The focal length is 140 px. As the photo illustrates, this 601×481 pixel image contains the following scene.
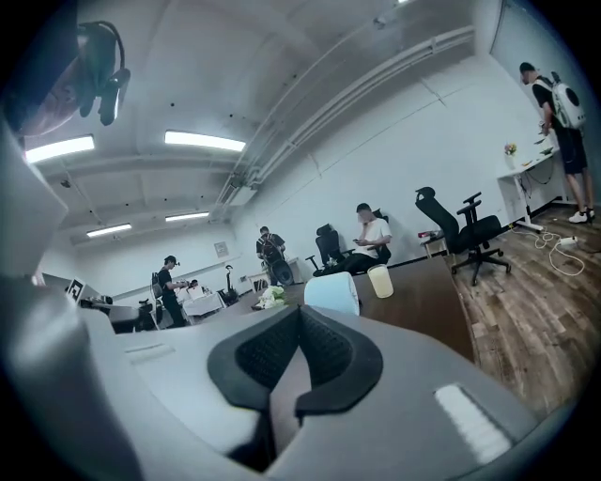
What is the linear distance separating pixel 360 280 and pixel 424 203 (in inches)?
54.21

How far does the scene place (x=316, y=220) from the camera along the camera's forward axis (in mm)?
2937

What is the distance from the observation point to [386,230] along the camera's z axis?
5.602 feet

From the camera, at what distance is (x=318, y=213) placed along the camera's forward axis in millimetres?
2881

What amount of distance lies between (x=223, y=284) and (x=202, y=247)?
1527mm

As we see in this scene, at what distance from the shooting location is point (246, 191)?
3555 mm

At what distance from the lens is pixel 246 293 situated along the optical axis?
5150 millimetres

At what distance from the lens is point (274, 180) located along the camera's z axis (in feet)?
11.658

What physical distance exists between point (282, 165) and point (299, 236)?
178.7 cm

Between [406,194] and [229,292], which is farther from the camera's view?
[229,292]

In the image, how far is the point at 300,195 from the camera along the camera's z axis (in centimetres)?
311.4

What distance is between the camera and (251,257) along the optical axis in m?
5.063

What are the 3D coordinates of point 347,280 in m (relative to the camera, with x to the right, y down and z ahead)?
(0.056, 0.054, 0.159)

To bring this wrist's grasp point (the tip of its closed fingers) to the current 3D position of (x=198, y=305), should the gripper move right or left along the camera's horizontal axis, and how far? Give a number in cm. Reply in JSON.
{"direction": "left", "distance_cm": 158.2}

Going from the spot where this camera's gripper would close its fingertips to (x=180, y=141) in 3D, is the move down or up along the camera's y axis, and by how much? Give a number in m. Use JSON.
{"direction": "up", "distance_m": 1.324}

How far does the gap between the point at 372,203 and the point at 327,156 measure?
1.247m

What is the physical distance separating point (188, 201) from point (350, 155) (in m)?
4.481

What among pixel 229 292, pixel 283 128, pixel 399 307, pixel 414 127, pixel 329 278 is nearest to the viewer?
pixel 329 278

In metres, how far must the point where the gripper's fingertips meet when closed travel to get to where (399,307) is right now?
0.316

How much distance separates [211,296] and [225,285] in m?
3.135

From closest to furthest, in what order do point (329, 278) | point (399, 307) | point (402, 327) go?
point (329, 278)
point (402, 327)
point (399, 307)

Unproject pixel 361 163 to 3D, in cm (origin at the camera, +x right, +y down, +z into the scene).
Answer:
(101.7, -120.1, 214.9)

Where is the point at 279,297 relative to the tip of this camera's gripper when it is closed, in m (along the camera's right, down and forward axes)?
(-0.086, 0.219, 0.480)

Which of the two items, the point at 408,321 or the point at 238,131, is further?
the point at 238,131

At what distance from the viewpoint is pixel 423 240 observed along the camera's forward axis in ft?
5.230

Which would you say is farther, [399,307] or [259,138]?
[259,138]

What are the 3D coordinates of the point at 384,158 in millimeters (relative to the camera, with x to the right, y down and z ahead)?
(1320, -1210, 1892)
